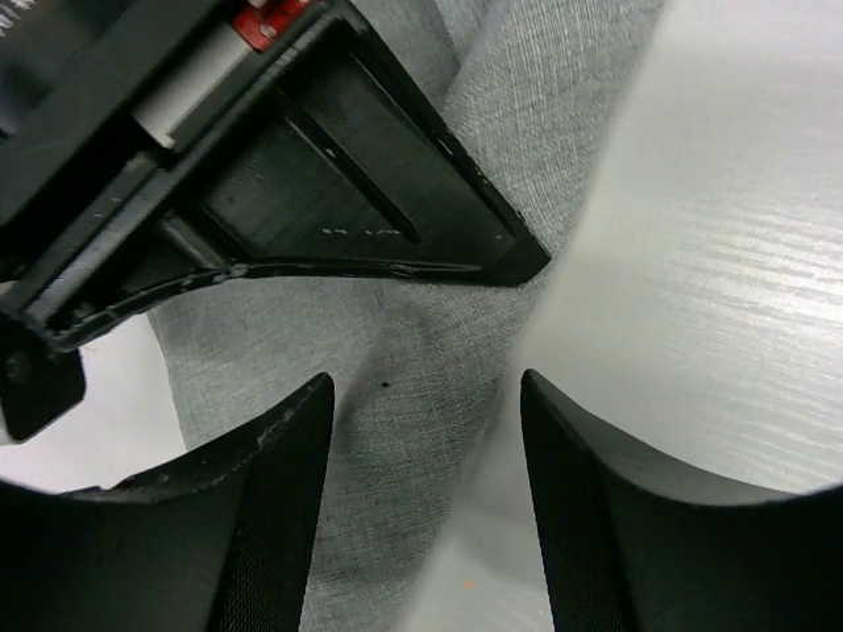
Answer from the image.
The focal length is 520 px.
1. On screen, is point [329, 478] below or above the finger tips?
Point [329, 478] appears below the finger tips in the photo.
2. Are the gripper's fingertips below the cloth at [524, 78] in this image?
Yes.
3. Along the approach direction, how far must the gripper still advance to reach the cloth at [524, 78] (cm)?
Still 7 centimeters.
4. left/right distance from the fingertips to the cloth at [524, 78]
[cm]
Something like 3 centimeters right.
